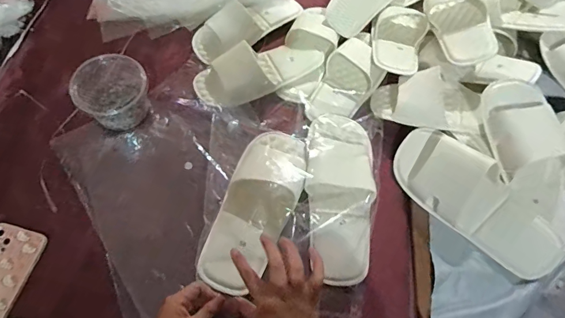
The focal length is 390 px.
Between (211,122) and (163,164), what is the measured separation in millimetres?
104

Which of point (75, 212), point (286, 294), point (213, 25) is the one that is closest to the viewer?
point (286, 294)

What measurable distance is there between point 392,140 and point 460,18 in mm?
262

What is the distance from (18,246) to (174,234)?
0.722 feet

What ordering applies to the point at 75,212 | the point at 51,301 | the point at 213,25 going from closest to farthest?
the point at 51,301 < the point at 75,212 < the point at 213,25

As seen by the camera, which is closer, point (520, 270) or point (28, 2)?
point (520, 270)

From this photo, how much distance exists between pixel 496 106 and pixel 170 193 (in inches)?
20.28

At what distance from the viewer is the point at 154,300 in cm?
54.5

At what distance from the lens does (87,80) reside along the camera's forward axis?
24.11 inches

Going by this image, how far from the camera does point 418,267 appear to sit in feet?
1.93

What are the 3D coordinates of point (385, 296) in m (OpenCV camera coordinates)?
(0.151, 0.201, 0.575)

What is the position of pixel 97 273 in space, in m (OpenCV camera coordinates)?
(-0.260, 0.161, 0.552)

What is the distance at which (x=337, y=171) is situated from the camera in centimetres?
61.2

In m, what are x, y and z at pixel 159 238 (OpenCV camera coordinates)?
(-0.182, 0.117, 0.582)

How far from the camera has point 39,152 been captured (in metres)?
0.63

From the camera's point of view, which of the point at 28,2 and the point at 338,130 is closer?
the point at 338,130

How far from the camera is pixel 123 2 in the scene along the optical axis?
0.73 meters

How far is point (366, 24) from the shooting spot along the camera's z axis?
75.4 centimetres

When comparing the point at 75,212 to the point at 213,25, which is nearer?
the point at 75,212

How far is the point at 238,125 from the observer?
25.09 inches

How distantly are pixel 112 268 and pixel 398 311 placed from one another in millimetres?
413

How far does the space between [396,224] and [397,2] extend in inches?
17.83

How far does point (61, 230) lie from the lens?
1.893 feet
